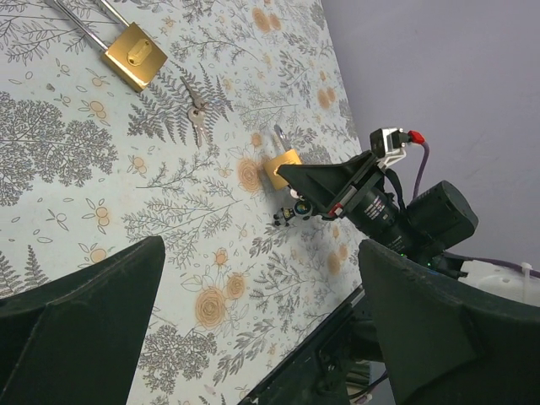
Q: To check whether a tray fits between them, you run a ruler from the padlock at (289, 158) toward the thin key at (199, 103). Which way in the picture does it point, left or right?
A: left
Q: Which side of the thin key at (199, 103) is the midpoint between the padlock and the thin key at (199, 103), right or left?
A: right
